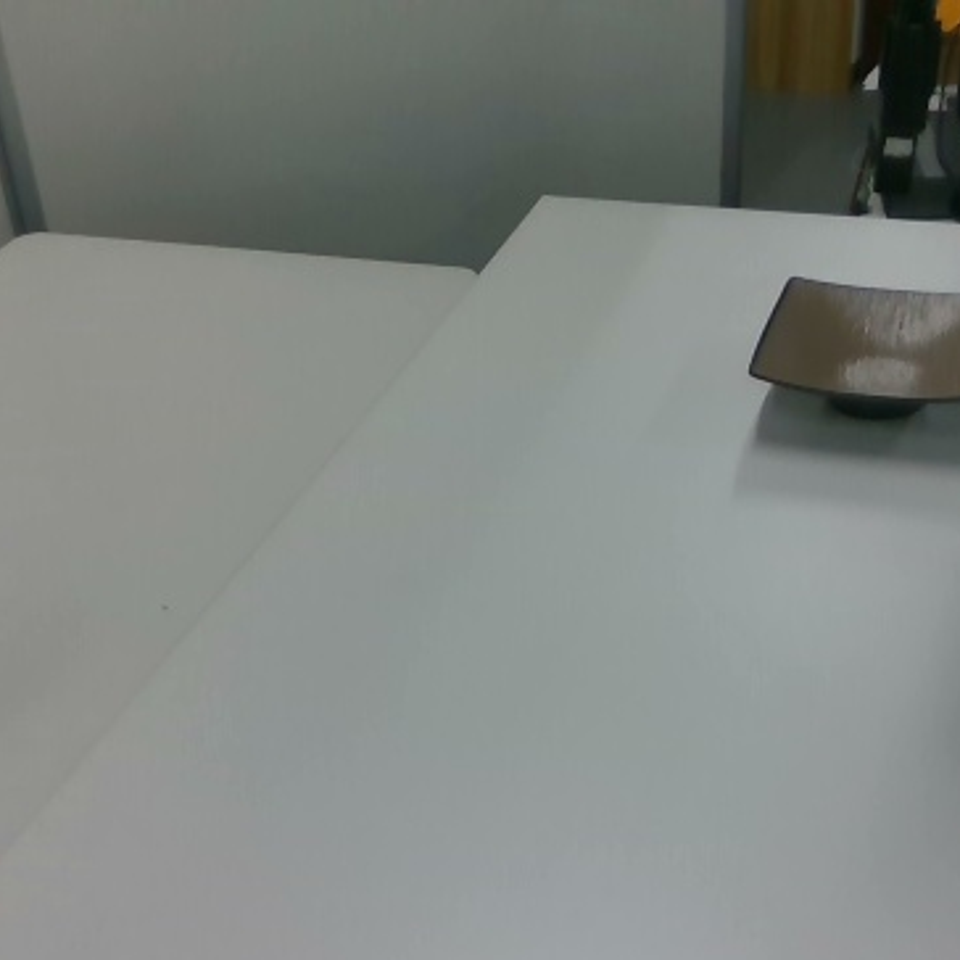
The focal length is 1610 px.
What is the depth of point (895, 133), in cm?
98.4
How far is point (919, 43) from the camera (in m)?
0.95
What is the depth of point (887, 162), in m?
1.00
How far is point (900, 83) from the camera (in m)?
0.96
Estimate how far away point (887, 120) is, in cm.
97.4
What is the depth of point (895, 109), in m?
1.08
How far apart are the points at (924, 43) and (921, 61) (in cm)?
1.0
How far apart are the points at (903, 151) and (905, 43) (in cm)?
6.7
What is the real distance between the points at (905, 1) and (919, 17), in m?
0.01
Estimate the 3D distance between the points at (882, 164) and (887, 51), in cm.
6.8
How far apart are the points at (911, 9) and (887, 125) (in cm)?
7.1
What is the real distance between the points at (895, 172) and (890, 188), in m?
0.01
